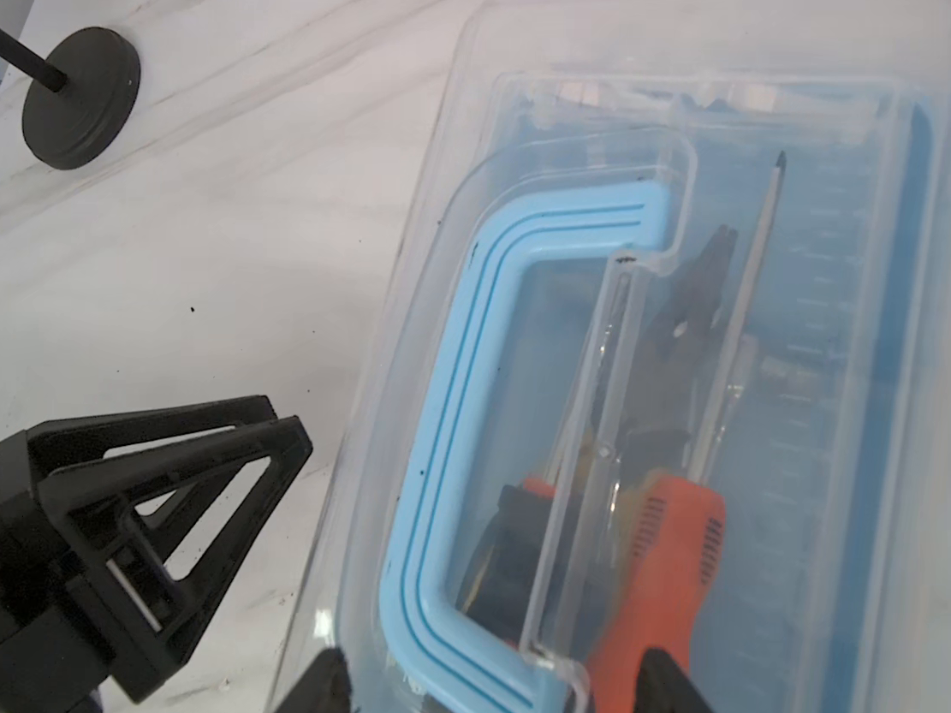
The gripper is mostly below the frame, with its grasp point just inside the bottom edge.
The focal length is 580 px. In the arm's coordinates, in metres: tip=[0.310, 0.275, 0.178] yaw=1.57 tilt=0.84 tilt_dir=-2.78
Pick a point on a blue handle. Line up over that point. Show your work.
Blue handle: pixel (506, 695)
Going straight down, the gripper lands at: (624, 604)
Error right in the image ≈ -0.009 m
Error up in the image ≈ -0.009 m
Image right, in the arm's axes = (cos(yaw), sin(yaw)) = (cos(1.57), sin(1.57)) = (0.001, 1.000)
Image up, in the arm's axes = (-sin(yaw), cos(yaw)) = (-1.000, 0.001)
Move = error right * image right + error up * image up = -0.009 * (0.001, 1.000) + (-0.009) * (-1.000, 0.001) = (0.009, -0.009) m
Goal = tip + move = (0.310, 0.275) + (0.009, -0.009) = (0.319, 0.266) m
Distance to move = sqrt(0.009^2 + (-0.009)^2) = 0.013 m
Lined up to begin with (within 0.02 m)? 0.013 < 0.02, so yes
